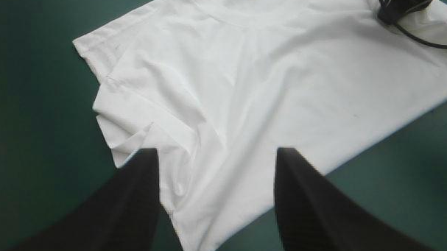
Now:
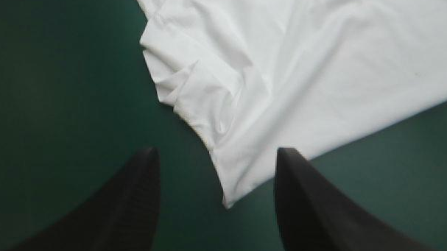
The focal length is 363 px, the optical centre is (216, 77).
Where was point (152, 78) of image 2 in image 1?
[108, 143]
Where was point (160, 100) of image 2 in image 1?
[116, 165]
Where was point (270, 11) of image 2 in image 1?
[219, 66]
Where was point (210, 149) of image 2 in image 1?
[170, 213]
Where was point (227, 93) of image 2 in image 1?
[184, 152]
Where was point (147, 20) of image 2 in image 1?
[99, 84]
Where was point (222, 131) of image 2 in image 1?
[181, 192]
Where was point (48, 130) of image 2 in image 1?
[1, 209]
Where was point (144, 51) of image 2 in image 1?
[98, 117]
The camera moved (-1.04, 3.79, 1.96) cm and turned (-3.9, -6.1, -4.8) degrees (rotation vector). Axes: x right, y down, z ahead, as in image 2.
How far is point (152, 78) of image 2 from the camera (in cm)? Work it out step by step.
Match in image 1: (108, 143)
Lens distortion: small
With the camera's turn undone = (108, 143) rotated by (3.9, 6.1, 4.8) degrees = (146, 109)
Parallax in y = 109 − 78 = 31 px
Pixels from centre = 109 − 77 = 32 px
Depth = (focal length × move down − pixels from centre × move ahead) ÷ parallax = (363 × 3.79 − 32 × 1.96) ÷ 31 = (1375.77 − 62.72) ÷ 31 = 1313.05 ÷ 31 = 42.4 cm
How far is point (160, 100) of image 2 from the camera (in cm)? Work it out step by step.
Match in image 1: (116, 165)
Lens distortion: small
With the camera's turn undone = (116, 165) rotated by (3.9, 6.1, 4.8) degrees = (152, 131)
Parallax in y = 131 − 100 = 31 px
Pixels from centre = 131 − 77 = 54 px
Depth = (focal length × move down − pixels from centre × move ahead) ÷ parallax = (363 × 3.79 − 54 × 1.96) ÷ 31 = (1375.77 − 105.84) ÷ 31 = 1269.93 ÷ 31 = 41.0 cm
